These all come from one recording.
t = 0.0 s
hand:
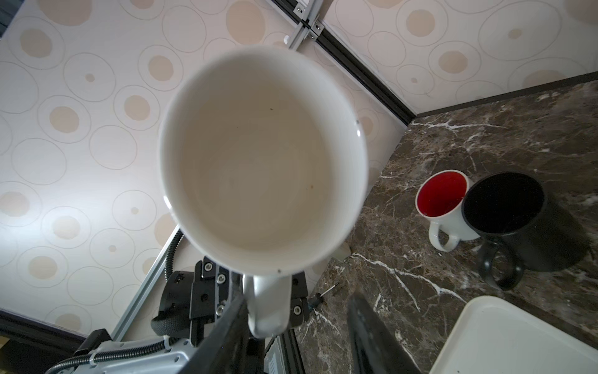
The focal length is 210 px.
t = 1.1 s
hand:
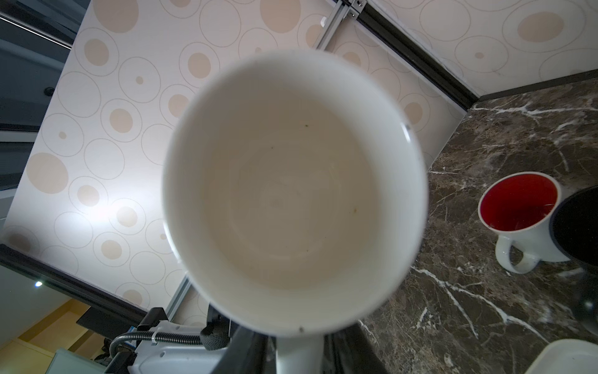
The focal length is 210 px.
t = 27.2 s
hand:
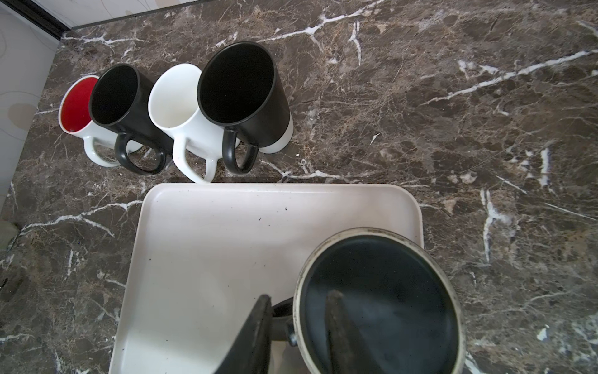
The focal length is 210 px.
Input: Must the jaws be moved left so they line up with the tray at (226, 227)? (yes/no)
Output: yes
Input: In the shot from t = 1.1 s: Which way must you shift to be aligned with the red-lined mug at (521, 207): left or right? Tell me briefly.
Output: Right for the red-lined mug at (521, 207).
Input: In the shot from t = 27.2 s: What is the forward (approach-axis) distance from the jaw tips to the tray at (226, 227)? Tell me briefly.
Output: That'd be 6.8 inches.
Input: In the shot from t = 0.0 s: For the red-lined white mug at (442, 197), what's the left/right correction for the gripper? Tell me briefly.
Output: About 10.4 inches to the right.
